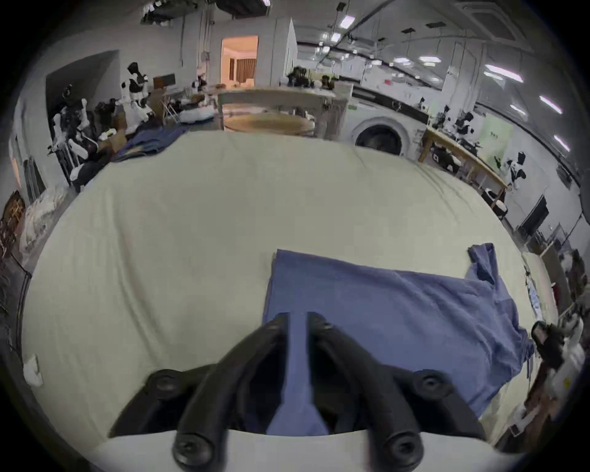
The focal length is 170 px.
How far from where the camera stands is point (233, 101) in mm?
922

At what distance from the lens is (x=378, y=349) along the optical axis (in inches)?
5.93

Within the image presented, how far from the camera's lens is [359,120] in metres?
0.866

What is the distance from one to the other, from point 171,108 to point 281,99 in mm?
3387

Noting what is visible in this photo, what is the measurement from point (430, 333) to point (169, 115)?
180.10 inches

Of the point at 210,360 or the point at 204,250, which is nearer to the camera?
the point at 210,360

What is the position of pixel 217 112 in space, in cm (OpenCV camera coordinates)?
(-60.6, -97.3, 105.3)

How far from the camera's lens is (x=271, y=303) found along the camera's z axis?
0.639 ft

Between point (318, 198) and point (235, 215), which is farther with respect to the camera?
point (318, 198)

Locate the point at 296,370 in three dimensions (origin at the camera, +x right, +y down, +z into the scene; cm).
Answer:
(0.1, 13.4, 14.2)

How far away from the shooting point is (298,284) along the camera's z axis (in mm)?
215

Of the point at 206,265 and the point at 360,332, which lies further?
the point at 206,265

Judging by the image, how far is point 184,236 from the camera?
0.239 meters

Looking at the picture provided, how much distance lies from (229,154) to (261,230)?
31.3 centimetres

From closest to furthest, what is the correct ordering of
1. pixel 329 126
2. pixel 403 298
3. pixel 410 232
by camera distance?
1. pixel 403 298
2. pixel 410 232
3. pixel 329 126

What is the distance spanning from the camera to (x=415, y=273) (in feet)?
0.788

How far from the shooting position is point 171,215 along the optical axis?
26.2cm

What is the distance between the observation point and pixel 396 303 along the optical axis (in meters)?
0.206

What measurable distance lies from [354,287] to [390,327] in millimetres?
73

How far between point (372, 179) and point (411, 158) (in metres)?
0.952

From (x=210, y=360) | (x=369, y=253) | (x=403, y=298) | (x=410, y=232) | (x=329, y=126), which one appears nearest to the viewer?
(x=210, y=360)

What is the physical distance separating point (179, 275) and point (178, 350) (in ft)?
0.321

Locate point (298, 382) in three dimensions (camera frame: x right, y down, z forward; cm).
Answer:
(0.3, 14.4, 13.4)
